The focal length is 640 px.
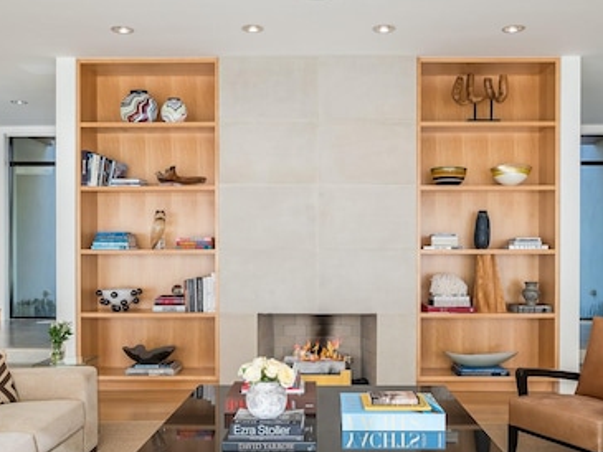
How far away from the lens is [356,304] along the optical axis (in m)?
4.98

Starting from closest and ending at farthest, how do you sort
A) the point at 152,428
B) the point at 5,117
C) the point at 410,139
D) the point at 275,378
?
the point at 275,378 < the point at 152,428 < the point at 410,139 < the point at 5,117

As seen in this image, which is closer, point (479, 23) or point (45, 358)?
point (479, 23)

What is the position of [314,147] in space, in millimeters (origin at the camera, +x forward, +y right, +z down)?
(5024, 106, -607)

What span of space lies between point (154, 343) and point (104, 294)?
61 cm

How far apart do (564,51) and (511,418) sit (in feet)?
9.69

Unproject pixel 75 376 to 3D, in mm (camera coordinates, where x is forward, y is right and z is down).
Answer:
(3528, -1259, 845)

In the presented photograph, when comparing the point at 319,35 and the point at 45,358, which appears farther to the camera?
the point at 45,358

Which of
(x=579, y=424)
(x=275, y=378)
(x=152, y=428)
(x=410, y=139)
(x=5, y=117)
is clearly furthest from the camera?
(x=5, y=117)

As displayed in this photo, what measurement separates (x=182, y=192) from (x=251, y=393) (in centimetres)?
327

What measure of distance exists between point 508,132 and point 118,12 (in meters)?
3.25

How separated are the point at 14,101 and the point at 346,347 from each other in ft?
14.3

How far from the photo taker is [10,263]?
8699 millimetres

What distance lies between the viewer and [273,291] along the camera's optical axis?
16.4 ft

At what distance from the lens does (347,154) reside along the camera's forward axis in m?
5.01

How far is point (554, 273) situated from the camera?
5.08 meters

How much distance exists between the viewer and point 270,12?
4190mm

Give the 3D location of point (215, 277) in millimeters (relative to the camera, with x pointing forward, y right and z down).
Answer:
(5047, -679, 417)

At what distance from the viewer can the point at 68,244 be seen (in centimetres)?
513

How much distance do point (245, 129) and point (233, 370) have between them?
1897mm

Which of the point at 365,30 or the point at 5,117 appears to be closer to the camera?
the point at 365,30

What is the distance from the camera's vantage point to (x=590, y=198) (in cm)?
807

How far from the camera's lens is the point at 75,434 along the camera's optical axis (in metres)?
3.37
